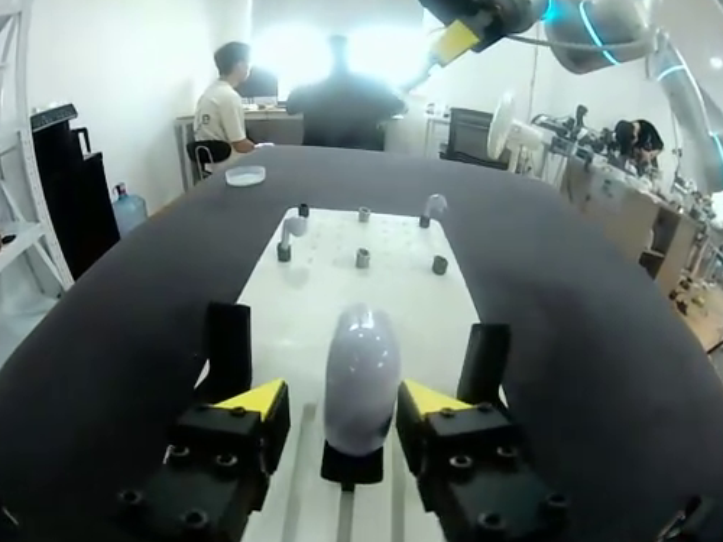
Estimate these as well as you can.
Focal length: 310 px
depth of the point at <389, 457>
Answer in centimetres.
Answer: It's 11.0 centimetres away.
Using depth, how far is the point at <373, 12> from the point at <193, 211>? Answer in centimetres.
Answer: Estimated: 265.1 centimetres.
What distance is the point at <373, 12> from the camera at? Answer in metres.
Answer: Depth: 1.880 metres.
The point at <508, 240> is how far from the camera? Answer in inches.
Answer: Depth: 12.1 inches.
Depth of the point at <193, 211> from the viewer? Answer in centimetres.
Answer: It's roughly 31.5 centimetres from the lens.
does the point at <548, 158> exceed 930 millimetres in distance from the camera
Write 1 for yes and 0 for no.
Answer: 1
